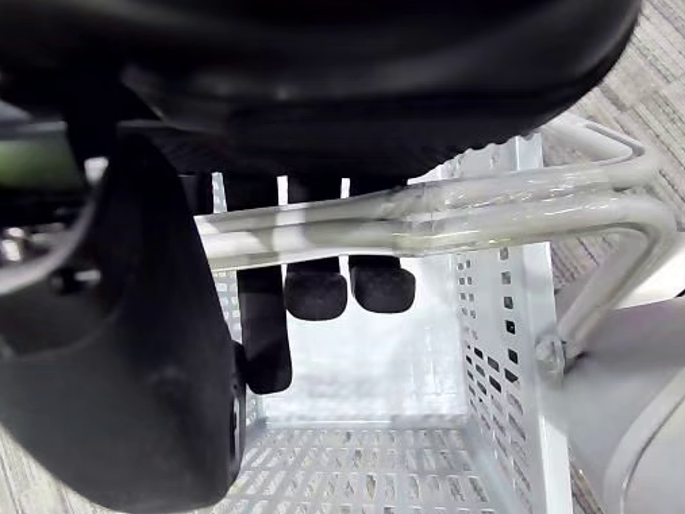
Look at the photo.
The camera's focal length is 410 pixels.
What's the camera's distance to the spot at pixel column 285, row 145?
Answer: 6.2 cm
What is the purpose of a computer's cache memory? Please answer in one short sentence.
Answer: Cache memory keeps frequently used data close to the processor so that it can be accessed quickly.
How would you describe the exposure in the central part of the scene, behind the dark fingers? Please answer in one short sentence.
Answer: The central area is very bright and partly washed out.
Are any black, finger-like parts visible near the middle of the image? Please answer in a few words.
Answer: Yes, several are visible.
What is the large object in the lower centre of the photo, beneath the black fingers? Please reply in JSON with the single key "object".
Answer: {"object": "basket"}
